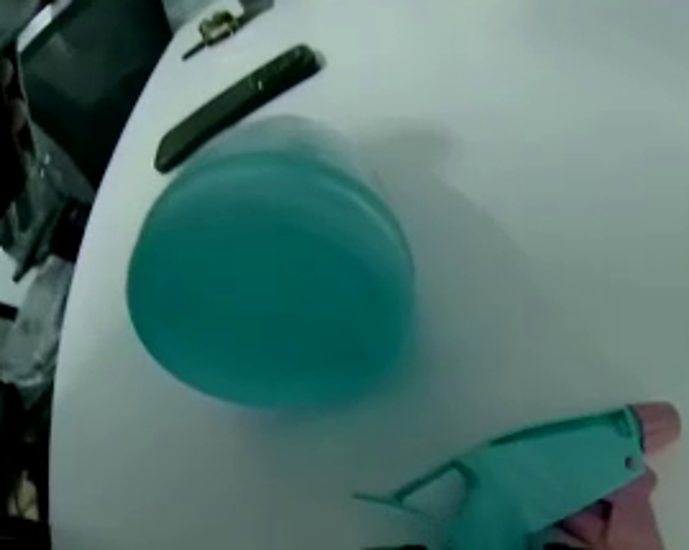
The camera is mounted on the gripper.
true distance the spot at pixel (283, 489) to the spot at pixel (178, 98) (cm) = 54.8
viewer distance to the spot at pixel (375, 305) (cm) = 11.1
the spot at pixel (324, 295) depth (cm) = 10.9
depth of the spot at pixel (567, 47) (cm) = 21.7
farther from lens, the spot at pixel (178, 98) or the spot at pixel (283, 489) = spot at pixel (178, 98)
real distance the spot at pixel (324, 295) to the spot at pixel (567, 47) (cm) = 23.9
